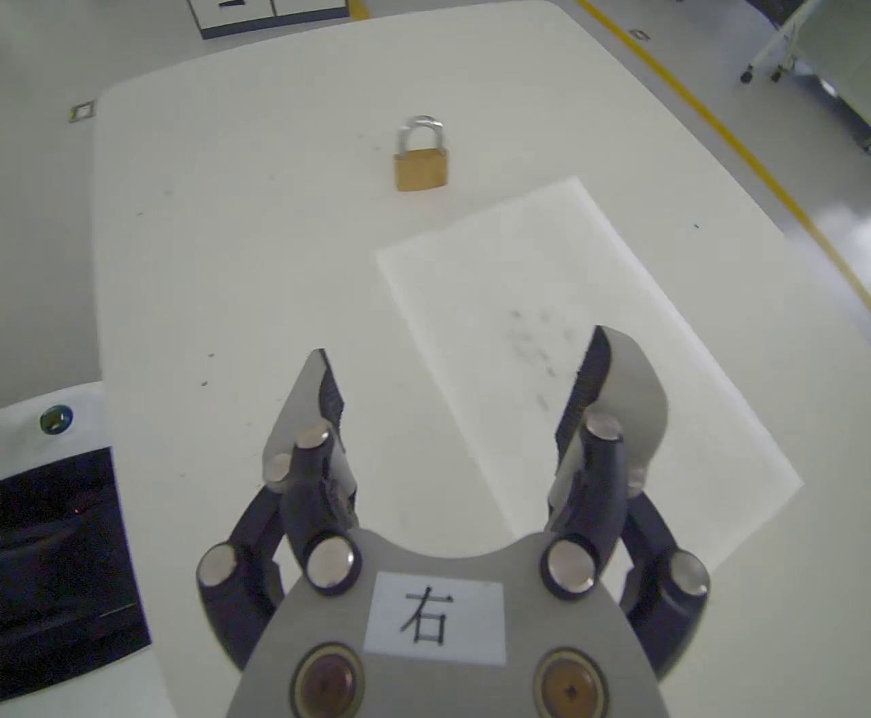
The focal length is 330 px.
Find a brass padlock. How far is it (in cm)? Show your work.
Pixel: (418, 168)
Endpoints: (396, 153), (447, 153)
Size in pixels = 447 - 396 = 51 px
Real size ~ 4.1 cm
Depth = focal length * real size / size in pixels = 330 * 4.1 / 51 = 26.5 cm
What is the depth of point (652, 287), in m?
0.258
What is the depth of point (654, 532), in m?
0.071
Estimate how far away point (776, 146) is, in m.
1.467
